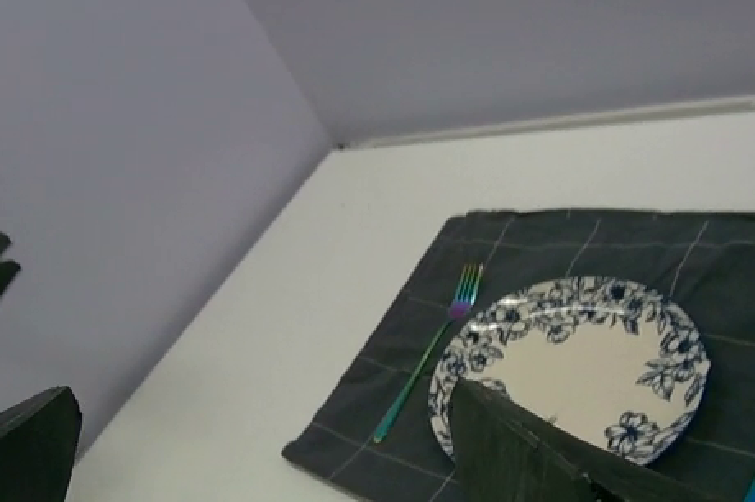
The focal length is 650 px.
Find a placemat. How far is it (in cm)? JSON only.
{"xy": [732, 268], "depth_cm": 50.8}
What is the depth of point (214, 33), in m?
0.944
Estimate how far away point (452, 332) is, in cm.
64.2
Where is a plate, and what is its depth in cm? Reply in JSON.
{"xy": [598, 353], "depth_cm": 53.0}
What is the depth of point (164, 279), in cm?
94.4
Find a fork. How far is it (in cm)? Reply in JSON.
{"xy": [466, 292], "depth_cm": 66.7}
